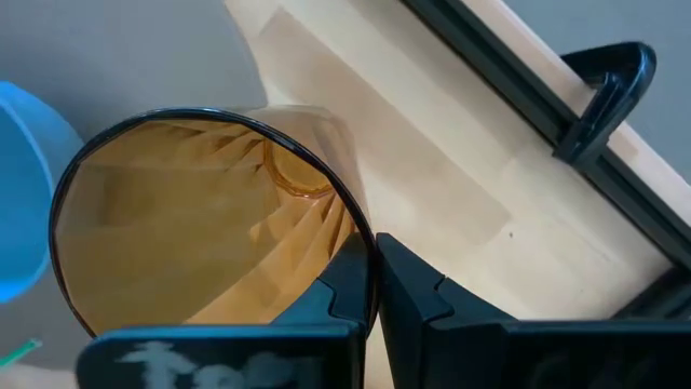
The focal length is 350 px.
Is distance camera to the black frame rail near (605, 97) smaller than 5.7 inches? no
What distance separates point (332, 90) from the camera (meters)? About 0.243 meters from the camera.
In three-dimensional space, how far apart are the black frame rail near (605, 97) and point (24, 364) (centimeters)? Around 49.5 centimeters, point to point.
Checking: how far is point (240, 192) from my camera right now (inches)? Somewhere near 6.4 inches.
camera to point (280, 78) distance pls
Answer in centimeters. Around 24.3 centimeters.
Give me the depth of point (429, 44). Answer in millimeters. 233 millimeters, roughly.
